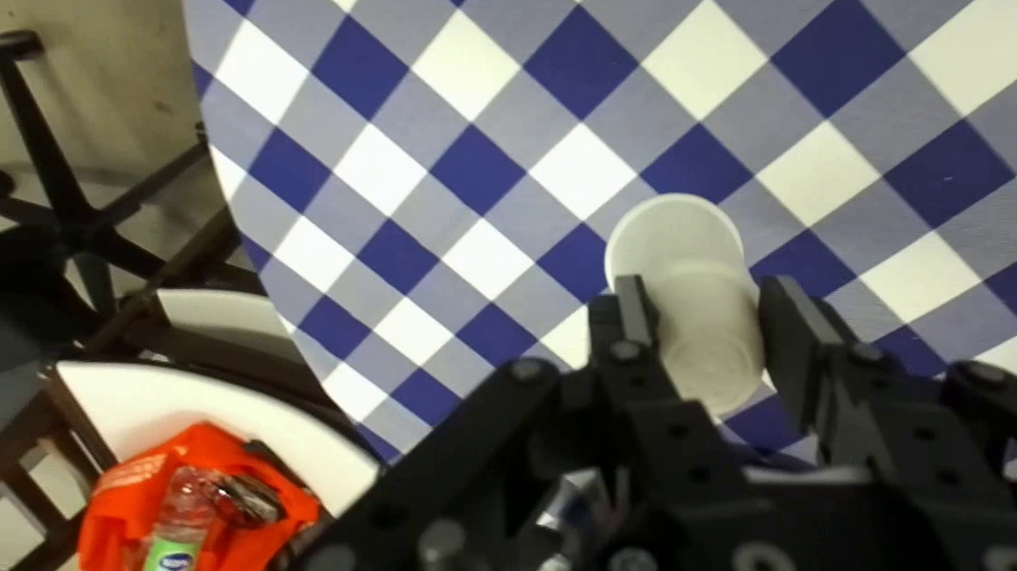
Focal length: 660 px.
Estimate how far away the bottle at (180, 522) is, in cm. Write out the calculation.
Physical span ≈ 7.5 cm
Endpoints: (158, 515), (206, 532)
Span in the image = √((206 - 158)² + (532 - 515)²) = 51 px
Distance from the camera = focal length × physical span / span in the image = 660 × 7.5 / 51 = 97.1 cm
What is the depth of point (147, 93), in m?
1.397
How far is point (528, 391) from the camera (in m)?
0.114
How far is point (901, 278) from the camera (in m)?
0.355
